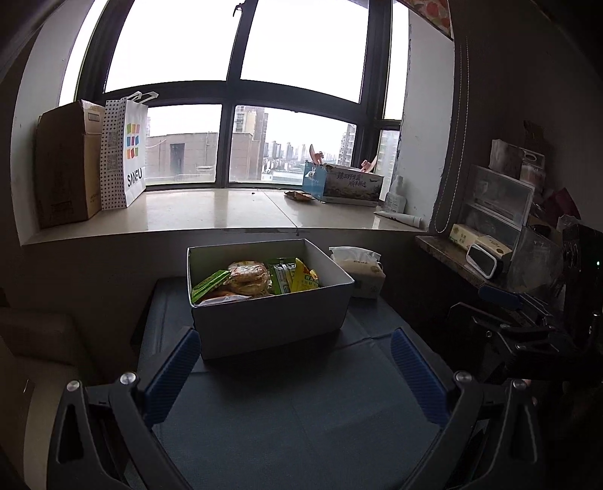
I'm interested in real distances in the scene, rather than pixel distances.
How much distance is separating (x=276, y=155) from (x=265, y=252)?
72.5 centimetres

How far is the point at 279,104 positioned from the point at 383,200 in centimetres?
69.9

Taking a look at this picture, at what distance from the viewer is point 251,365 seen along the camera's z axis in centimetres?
36.4

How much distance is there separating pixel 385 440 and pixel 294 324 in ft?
0.844

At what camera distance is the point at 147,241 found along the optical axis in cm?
49.2

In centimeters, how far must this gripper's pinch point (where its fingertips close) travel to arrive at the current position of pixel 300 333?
30.9

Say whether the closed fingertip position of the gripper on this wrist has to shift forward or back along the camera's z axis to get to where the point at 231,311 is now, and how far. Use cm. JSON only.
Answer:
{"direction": "forward", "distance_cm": 20.1}

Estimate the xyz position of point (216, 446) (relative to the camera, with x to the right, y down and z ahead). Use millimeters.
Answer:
(-109, 248, 222)

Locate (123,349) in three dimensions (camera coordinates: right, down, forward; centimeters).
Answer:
(-60.5, 30.8, 59.2)

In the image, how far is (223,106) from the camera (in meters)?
0.838

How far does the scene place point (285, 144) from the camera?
1053 mm

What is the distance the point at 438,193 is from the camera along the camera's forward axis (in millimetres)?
747

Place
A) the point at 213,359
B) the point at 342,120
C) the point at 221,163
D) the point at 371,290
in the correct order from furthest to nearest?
1. the point at 342,120
2. the point at 221,163
3. the point at 371,290
4. the point at 213,359

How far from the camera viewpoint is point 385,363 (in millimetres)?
394

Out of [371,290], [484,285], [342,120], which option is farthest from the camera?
[342,120]

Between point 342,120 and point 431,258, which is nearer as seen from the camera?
point 431,258

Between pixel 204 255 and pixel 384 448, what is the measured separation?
0.500 metres

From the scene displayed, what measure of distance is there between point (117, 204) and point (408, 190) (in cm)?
115.2

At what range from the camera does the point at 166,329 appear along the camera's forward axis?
1.302 feet

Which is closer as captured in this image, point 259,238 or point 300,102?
point 259,238

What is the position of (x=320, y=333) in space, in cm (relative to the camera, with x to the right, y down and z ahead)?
(4.6, 14.4, 44.9)

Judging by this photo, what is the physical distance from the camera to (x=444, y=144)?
0.667 meters

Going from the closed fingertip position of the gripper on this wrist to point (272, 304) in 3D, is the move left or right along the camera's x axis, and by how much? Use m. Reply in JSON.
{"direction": "left", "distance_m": 0.039}

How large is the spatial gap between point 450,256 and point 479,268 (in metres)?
0.112

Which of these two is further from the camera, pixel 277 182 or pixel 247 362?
pixel 277 182

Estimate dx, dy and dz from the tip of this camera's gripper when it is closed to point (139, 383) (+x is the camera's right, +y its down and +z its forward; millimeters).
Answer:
(-59, 11, -67)

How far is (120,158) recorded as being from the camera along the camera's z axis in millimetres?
556
